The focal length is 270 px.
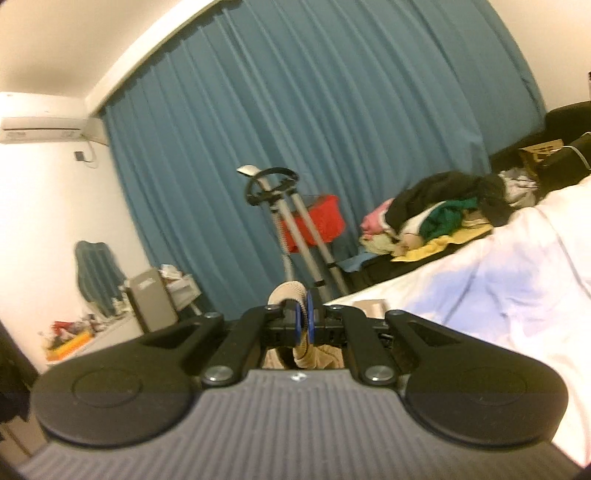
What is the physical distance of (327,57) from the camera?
4.555ft

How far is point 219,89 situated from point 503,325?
5.915 feet

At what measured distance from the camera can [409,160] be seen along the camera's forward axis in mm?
1485

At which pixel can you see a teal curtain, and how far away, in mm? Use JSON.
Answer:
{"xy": [314, 122], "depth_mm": 1503}

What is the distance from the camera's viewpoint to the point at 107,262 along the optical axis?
1.52m

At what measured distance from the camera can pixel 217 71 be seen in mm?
1503

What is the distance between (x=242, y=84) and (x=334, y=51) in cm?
60.2

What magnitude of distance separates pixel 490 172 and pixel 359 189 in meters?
0.83

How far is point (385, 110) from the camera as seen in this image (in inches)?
56.31

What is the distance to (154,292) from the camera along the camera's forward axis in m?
1.35

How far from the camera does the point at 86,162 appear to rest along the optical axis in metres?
1.56

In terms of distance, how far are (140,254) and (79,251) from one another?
63.0 cm

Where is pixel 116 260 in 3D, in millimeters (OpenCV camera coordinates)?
(-1320, 211, 1651)

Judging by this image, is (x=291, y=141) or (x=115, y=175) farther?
(x=115, y=175)

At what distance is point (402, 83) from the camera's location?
1359mm

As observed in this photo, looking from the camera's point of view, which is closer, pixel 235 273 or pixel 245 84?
pixel 245 84

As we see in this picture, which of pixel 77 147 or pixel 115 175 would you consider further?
pixel 115 175

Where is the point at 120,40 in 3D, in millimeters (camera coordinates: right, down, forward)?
(-1395, -1479, 1389)
